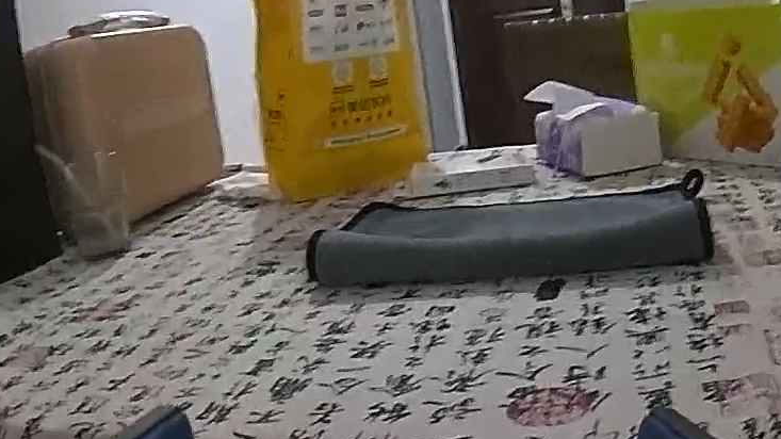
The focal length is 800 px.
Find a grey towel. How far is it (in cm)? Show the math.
Position in the image: (390, 244)
Endpoints: (307, 256), (707, 215)
Size in the image = sqrt((707 - 307)**2 + (256 - 215)**2) = 402 px
Actual size ~ 28.9 cm
Depth = focal length * actual size / size in the image = 800 * 28.9 / 402 = 57.5 cm
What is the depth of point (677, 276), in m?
0.508
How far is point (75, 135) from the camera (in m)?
0.838
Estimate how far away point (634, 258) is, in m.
0.534
